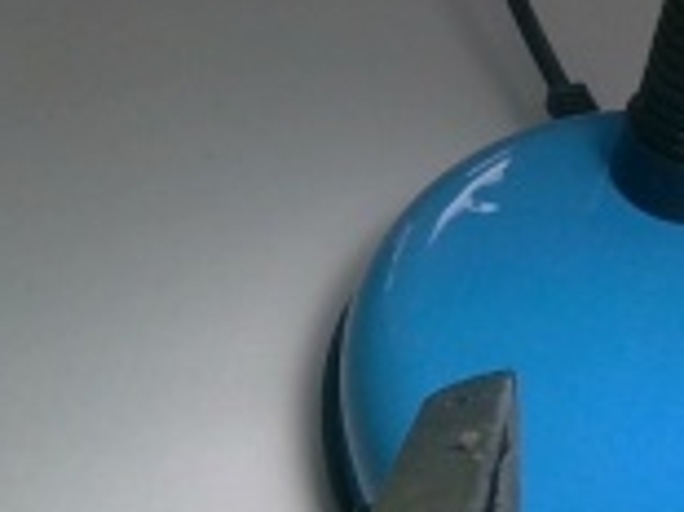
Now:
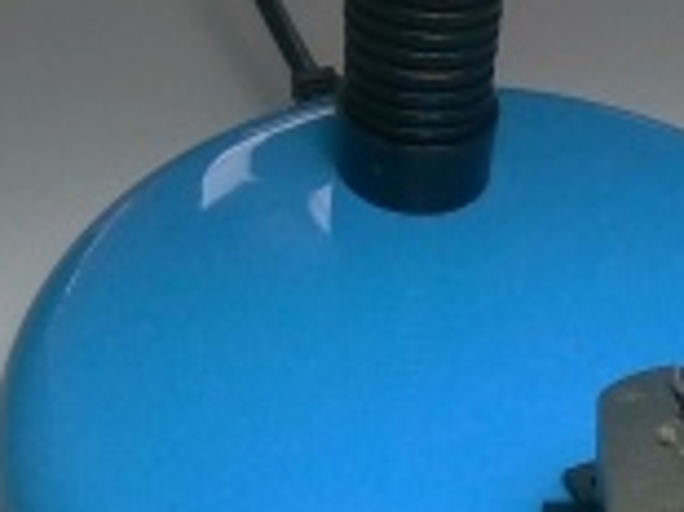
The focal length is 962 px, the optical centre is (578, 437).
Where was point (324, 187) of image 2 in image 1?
[603, 193]
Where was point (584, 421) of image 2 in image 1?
out of view
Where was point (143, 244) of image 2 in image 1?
[461, 226]
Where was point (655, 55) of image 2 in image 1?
out of view
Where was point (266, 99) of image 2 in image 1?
[520, 108]
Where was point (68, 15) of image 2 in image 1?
[346, 16]
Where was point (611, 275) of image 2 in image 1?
out of view
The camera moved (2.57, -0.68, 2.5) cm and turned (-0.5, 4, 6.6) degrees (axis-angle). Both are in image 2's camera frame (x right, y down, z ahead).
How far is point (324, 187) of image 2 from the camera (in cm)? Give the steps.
Match in image 1: (603, 193)
Lens distortion: small
With the camera's turn undone = (603, 193) rotated by (0.5, -4, -6.6) degrees = (507, 186)
Shift in x = 507 - 324 = 183 px
Pixels from centre = 507 - 578 = -71 px
Depth = (focal length · move right - pixels from centre · move ahead) / shift = (962 · 2.57 - (-71) · 2.5) / 183 = (2472.34 - (-177.5)) / 183 = 2649.84 / 183 = 14.5 cm
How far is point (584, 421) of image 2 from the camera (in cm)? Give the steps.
Match in image 1: out of view, so can't triangulate
Depth ≈ 12.3 cm
